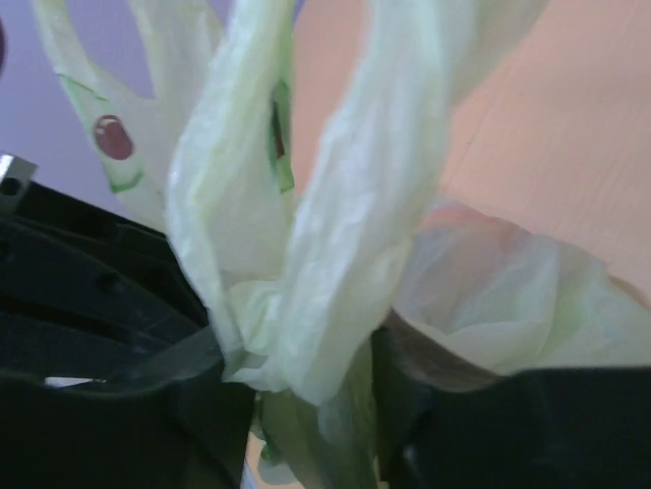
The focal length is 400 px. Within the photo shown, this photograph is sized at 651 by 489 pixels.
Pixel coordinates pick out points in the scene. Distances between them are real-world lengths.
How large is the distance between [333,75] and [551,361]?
45.6 cm

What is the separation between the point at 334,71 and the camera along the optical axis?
0.553 m

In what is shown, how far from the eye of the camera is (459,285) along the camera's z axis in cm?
28.9

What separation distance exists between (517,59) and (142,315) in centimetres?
34.0

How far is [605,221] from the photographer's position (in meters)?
0.243

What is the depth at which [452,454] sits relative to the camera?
0.042 m

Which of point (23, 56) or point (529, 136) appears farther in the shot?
point (23, 56)

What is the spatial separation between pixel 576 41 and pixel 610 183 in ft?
0.401

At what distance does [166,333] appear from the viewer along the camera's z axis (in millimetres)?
149

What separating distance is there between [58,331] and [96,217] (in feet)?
0.171

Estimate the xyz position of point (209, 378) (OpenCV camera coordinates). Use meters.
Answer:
(-0.021, 0.023, 0.072)

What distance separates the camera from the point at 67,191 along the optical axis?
0.691 meters

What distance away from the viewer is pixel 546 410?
3.2 cm

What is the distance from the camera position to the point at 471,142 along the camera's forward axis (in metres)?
0.339

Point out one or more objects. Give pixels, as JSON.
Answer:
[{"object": "bunched handles", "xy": [305, 306]}]

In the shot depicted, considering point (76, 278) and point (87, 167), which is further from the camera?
point (87, 167)

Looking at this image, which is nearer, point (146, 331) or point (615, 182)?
point (146, 331)

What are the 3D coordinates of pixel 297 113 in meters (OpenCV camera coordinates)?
(-0.045, -0.199, 0.599)
